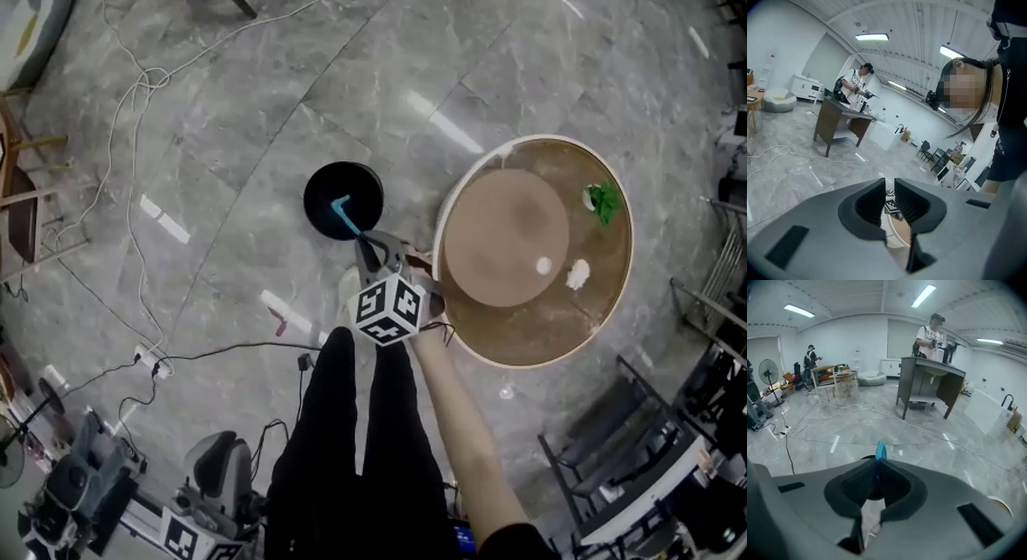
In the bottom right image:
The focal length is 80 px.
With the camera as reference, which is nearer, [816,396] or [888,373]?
[816,396]

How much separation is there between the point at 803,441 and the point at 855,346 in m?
3.56

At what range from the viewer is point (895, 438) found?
837 mm

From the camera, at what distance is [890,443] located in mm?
783

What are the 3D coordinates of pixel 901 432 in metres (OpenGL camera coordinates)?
(0.155, -0.142, -0.903)

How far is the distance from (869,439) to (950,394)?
1.28 meters

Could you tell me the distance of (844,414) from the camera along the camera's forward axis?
3.528 feet

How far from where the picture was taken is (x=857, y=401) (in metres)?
1.43

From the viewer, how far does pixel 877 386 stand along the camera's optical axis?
7.185 feet

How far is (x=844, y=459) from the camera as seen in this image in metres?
0.60

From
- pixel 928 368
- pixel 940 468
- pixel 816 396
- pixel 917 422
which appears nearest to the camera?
pixel 940 468

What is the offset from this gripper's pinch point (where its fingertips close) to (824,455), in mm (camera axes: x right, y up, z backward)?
(-536, -273, -477)

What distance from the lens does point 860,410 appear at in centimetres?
120.4

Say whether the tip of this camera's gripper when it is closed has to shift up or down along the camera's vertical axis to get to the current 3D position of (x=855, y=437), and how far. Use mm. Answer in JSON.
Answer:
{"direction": "down", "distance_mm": 128}

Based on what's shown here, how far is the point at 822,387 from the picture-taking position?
37.80 inches

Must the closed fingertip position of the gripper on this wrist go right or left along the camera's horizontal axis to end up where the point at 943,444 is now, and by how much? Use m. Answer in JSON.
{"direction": "right", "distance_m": 0.640}

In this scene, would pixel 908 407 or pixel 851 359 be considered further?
pixel 851 359

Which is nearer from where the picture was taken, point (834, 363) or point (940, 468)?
point (940, 468)

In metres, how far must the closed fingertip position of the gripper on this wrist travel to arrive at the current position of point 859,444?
0.69

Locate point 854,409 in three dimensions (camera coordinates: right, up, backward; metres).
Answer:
(-0.504, 0.167, -1.206)

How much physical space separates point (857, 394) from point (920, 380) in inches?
50.32

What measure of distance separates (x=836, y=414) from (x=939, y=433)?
1.41m

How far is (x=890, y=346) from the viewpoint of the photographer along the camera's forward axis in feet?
8.48

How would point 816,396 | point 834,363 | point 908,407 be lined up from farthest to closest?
1. point 834,363
2. point 816,396
3. point 908,407

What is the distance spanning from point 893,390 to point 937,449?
1708 mm

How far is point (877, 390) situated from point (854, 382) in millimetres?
1197

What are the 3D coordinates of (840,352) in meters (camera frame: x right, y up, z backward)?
(-1.801, 2.732, -2.397)
